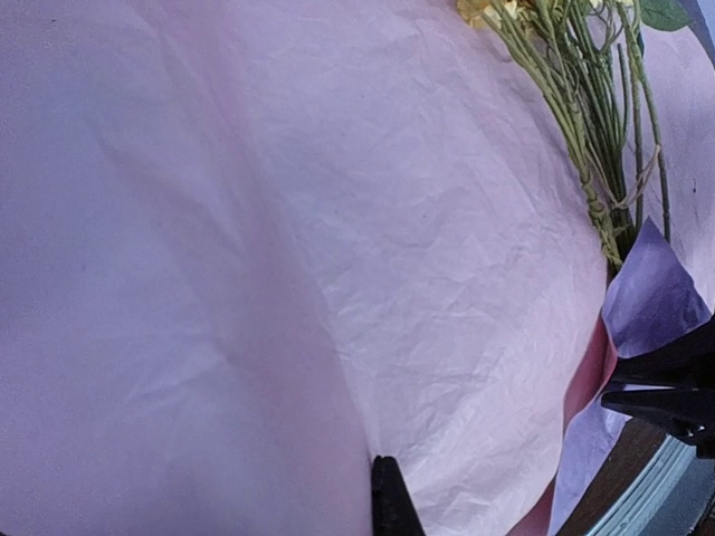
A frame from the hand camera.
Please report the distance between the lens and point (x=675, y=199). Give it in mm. 229 mm.
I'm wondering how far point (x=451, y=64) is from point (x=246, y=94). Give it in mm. 81 mm.
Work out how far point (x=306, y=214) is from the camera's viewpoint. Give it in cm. 11.1 cm.
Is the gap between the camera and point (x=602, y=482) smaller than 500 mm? Yes.
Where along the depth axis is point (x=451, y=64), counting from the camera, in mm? 130 mm.
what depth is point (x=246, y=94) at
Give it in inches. 3.9 in.
